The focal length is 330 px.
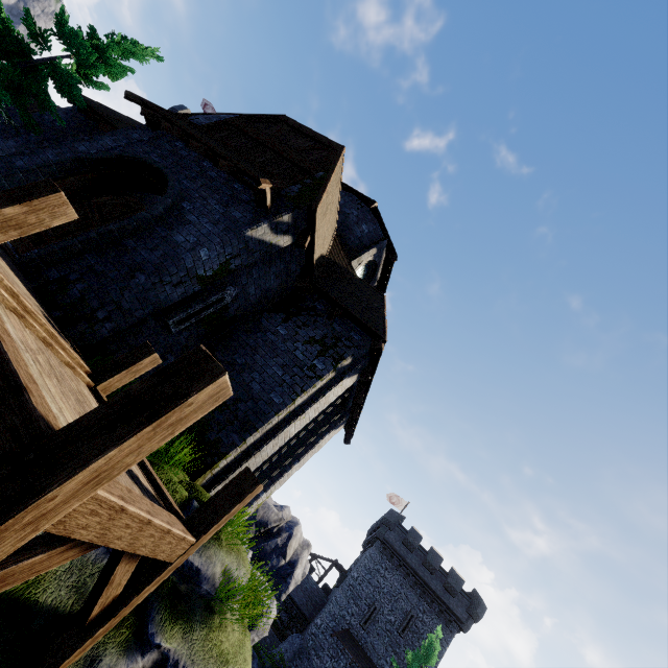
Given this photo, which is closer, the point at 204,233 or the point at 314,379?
the point at 204,233

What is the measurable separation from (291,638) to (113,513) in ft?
122

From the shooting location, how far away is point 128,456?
2.15m

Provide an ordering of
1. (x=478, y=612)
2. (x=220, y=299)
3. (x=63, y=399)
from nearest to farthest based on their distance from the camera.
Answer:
1. (x=63, y=399)
2. (x=220, y=299)
3. (x=478, y=612)

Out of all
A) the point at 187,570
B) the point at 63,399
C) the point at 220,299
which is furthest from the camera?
the point at 220,299

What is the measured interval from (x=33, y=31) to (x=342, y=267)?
1602cm

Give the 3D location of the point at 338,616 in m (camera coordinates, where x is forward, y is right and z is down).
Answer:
(30.80, 0.43, 26.03)

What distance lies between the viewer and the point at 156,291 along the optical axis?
6.88 meters

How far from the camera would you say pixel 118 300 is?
639cm

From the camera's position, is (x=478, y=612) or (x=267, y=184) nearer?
(x=267, y=184)

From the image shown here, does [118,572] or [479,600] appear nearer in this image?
[118,572]

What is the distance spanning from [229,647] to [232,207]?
28.4 feet

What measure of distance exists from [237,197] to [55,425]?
7.45 metres

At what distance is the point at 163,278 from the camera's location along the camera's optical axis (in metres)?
6.80

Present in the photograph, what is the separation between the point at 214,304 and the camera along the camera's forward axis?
28.0 feet

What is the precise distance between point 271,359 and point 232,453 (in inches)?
103

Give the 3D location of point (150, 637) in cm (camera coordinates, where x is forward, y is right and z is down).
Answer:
(436, -239, 395)

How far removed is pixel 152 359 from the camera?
5941 millimetres

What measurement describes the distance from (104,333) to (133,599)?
4.69 metres

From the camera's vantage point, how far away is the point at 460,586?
3216 centimetres

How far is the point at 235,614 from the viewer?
5.70 metres

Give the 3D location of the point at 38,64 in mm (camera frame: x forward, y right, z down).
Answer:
(14172, -12555, -11448)

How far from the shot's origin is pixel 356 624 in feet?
100
